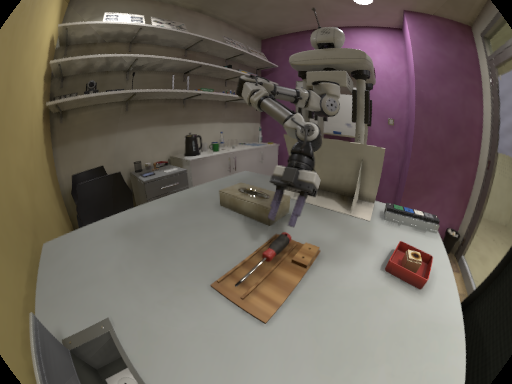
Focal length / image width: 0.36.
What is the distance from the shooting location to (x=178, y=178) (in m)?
1.496

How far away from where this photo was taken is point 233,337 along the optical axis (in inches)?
9.08

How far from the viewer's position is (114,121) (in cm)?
126.6

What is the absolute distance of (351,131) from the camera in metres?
2.145

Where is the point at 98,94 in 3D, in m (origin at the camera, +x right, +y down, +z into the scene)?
(-1.151, -0.713, 0.844)

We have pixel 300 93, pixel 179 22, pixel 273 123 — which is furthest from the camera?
pixel 273 123

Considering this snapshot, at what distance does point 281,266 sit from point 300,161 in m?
0.247

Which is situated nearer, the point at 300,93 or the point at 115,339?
the point at 115,339

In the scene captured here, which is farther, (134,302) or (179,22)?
(179,22)

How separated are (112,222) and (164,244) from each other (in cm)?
29.7

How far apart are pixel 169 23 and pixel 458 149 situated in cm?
324.5

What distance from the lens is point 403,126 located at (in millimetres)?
1678

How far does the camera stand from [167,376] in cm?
14.5

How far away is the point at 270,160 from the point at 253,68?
1581 millimetres

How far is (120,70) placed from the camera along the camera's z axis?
112.1cm

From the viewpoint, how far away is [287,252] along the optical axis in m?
0.428

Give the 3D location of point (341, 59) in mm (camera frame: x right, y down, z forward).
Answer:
(384, -595, 607)

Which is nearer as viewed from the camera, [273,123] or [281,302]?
[281,302]

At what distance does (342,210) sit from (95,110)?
2002 millimetres

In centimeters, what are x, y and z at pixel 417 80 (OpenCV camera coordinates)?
(165.1, -114.0, 108.9)

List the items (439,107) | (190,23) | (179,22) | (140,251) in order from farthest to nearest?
(190,23), (179,22), (439,107), (140,251)

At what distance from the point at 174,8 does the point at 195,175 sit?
2083 mm

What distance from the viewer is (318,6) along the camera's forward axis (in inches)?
50.41
